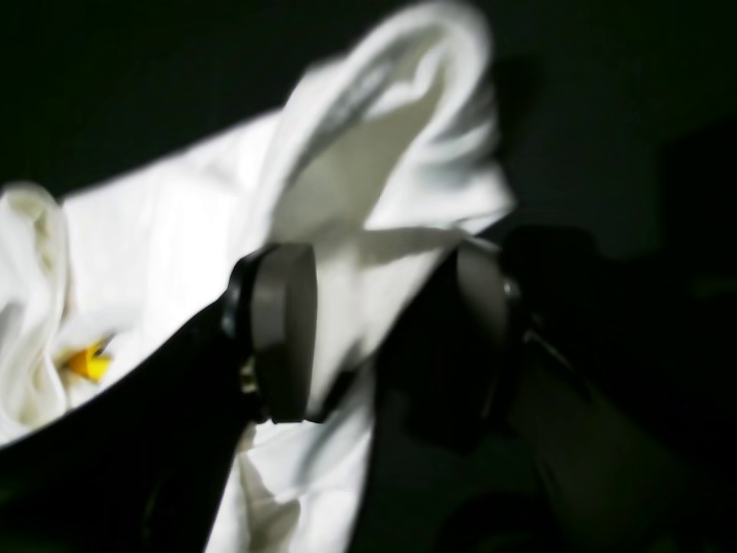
Input: Can you tell how far the spot at (707, 84) is from the camera (millimeters)? Tell me briefly.
Output: Maybe 123 mm.
Input: Can you tell how far the spot at (388, 491) is from the camera (millimeters)? Tell me briefly.
Output: Maybe 158 mm.
Input: Can you tell how far the spot at (708, 274) is from the camera (millimeters)? Tell me briefly.
Output: Maybe 119 mm.
Input: Can you tell how far the spot at (285, 35) is from the camera (millimeters)? Tell me briefly.
Output: Maybe 207 mm.
